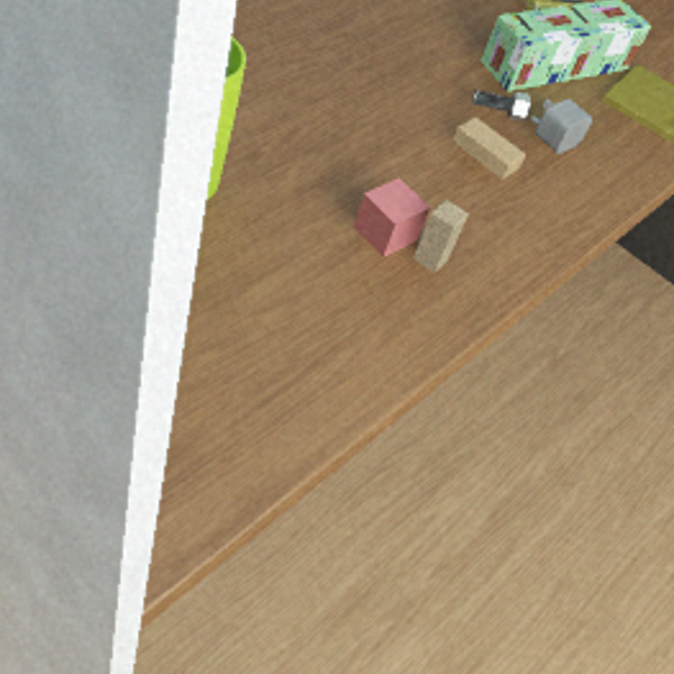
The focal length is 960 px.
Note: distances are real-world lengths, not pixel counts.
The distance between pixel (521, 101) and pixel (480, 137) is 79 millimetres.
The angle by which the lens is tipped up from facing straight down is 40 degrees.
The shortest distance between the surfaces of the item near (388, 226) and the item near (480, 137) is 132 millimetres.
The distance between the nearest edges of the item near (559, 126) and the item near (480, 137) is 50 millimetres.
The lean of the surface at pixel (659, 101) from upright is 89 degrees.
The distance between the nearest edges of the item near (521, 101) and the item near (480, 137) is 34 millimetres.
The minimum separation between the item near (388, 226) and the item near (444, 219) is 10 millimetres.
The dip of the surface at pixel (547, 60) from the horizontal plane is 90 degrees.
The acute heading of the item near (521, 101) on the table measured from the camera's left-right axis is 4 degrees.
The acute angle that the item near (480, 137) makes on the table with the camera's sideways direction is 44 degrees.
